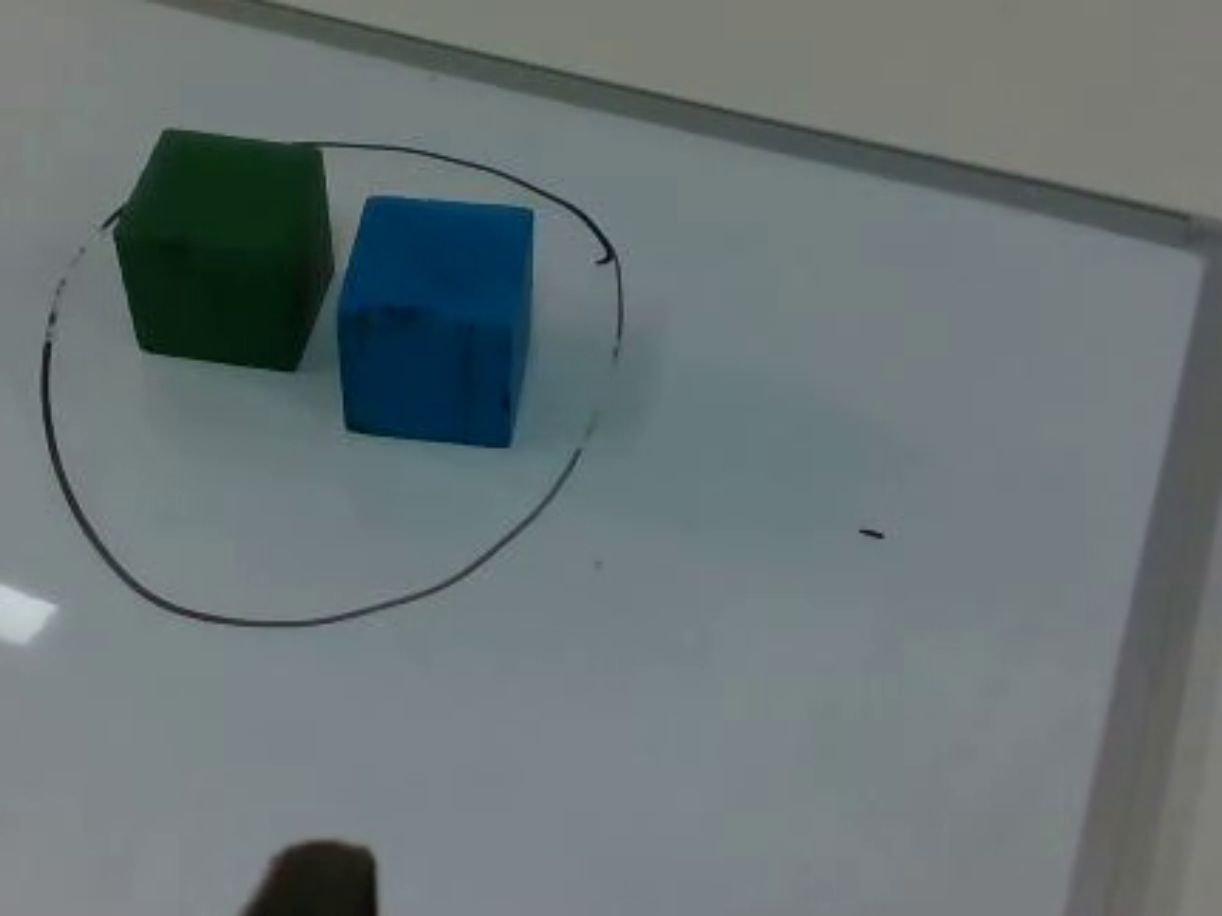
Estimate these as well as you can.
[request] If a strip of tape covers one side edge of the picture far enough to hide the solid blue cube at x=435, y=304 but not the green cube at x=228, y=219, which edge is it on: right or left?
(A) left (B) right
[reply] B
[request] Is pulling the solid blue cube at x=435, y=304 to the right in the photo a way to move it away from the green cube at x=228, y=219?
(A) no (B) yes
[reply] B
